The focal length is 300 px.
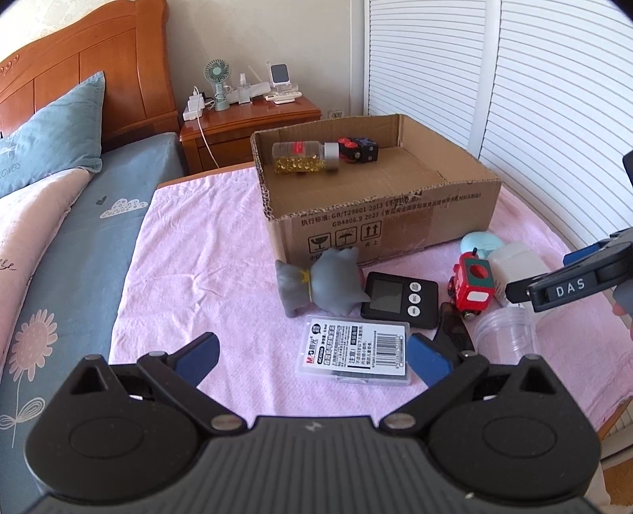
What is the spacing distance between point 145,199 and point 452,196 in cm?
63.0

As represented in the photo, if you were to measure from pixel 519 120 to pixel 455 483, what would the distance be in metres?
0.713

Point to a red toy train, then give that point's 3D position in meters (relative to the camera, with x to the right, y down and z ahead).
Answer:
[472, 286], at (0.125, 0.017, 0.208)

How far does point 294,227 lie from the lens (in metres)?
0.237

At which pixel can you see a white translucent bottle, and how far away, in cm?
(518,269), 22.4 cm

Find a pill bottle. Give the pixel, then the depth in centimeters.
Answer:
(304,157), 38.6 centimeters

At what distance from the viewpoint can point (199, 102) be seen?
2.981ft

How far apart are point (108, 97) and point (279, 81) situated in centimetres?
66.3

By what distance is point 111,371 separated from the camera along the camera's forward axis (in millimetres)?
73

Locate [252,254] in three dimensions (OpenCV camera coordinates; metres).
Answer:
(-0.067, -0.013, 0.317)

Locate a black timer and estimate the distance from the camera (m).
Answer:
[399,298], 0.254 m

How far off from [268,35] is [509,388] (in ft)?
4.492

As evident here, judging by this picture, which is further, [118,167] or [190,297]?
[118,167]

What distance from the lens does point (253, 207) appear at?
1.240ft

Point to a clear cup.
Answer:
(506, 330)

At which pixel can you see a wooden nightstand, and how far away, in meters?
(253, 122), 0.856 meters

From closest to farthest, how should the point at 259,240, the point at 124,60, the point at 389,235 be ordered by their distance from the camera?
the point at 389,235 < the point at 259,240 < the point at 124,60

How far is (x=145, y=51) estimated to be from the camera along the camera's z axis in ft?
2.364

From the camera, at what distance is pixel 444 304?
24.1cm

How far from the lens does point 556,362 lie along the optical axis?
0.635ft

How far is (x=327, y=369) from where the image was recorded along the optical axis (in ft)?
0.688

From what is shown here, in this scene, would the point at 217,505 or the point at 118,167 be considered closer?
the point at 217,505

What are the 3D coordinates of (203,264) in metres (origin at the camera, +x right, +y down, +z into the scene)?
(-0.119, -0.001, 0.307)
